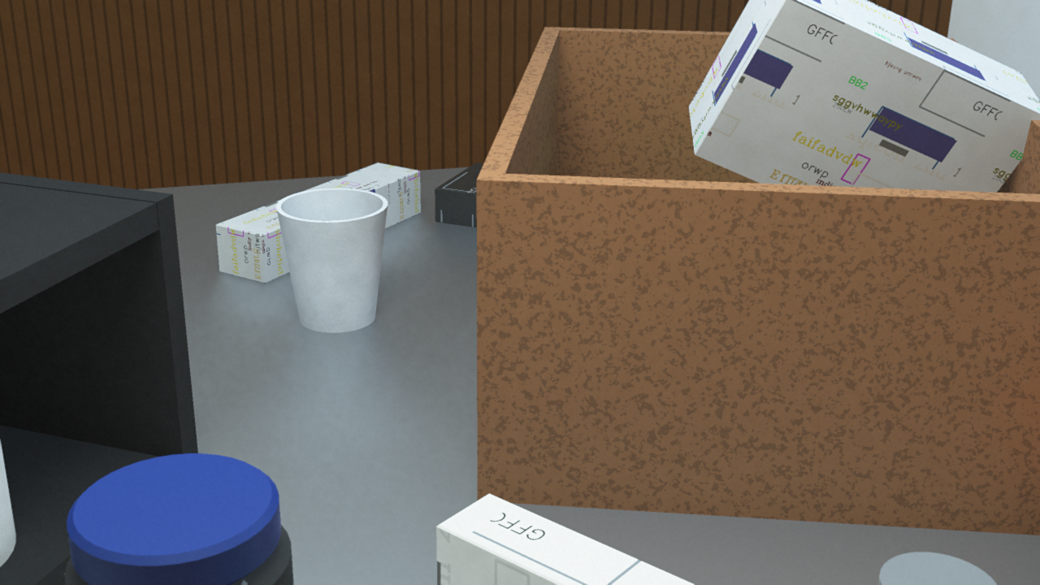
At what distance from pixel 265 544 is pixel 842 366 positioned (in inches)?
12.62

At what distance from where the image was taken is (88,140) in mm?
3340

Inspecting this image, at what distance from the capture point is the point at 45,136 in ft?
11.003

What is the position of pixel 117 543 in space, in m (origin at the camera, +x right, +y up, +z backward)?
(-0.113, -0.070, -0.349)

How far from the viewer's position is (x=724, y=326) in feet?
1.921

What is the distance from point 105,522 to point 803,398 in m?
0.348

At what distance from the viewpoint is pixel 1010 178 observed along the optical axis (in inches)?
28.35

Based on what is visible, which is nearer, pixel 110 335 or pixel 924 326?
pixel 924 326

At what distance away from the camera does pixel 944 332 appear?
576 mm

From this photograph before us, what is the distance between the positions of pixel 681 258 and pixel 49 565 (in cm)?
31.6

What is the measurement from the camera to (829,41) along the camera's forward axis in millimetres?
669

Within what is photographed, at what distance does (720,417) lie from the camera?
60.3 centimetres

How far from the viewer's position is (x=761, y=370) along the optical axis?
23.31 inches

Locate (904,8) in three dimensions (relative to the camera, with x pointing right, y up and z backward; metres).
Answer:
(0.893, 0.659, -2.894)

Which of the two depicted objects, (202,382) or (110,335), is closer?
(110,335)

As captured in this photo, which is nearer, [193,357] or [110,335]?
[110,335]

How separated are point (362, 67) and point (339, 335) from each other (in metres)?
2.414
